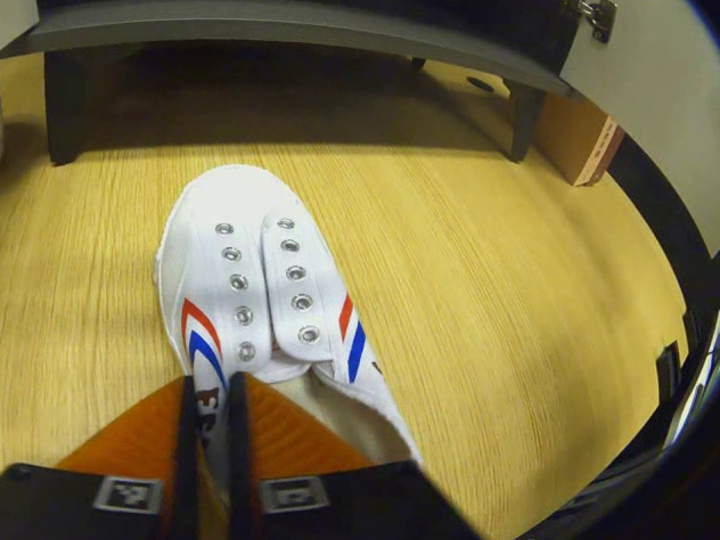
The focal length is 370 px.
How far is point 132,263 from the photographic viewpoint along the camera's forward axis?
0.571 feet

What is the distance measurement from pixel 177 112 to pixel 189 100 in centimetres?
2.5

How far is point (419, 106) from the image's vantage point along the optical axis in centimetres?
39.1

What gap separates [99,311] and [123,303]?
0.014 meters

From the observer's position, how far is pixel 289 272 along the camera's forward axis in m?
0.160

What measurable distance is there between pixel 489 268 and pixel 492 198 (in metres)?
0.093

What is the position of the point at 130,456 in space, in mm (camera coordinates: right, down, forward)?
(-55, 63, 76)

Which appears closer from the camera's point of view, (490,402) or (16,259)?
(16,259)

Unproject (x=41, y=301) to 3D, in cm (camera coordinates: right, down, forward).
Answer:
(-16.4, 2.7, 13.9)

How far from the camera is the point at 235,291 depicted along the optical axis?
0.146 m

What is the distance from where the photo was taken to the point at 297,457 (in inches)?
3.62

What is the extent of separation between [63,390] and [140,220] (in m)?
0.126

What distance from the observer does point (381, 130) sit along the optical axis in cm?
33.1

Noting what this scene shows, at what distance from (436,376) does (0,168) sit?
1.141ft

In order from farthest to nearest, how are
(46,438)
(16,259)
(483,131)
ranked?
1. (483,131)
2. (16,259)
3. (46,438)

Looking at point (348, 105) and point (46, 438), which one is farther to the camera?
point (348, 105)

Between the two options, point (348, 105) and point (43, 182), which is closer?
point (43, 182)

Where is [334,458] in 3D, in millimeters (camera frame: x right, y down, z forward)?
(-1, 62, 94)

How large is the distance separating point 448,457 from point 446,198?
0.716ft

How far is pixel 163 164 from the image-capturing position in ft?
0.724

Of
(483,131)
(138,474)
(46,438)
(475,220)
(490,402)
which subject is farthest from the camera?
(483,131)

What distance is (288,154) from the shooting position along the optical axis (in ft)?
0.878

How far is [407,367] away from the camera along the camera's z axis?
0.204 meters
